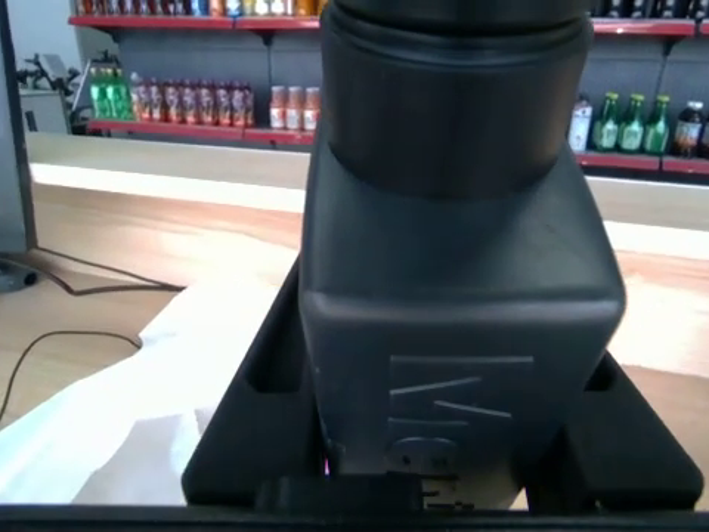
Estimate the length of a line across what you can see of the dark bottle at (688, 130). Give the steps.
True size ≈ 17.1 cm
Edges: (681, 157), (696, 101)
Size in pixels = sqrt((696 - 681)^2 + (157 - 101)^2) = 58 px
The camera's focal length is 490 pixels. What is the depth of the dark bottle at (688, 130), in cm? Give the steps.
Depth = focal length * true size / size in pixels = 490 * 17.1 / 58 = 144.5 cm
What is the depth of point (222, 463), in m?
0.068
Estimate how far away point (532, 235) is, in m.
0.060
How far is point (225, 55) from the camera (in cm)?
184.3
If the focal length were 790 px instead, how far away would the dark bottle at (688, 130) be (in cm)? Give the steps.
Depth = focal length * true size / size in pixels = 790 * 17.1 / 58 = 232.9 cm
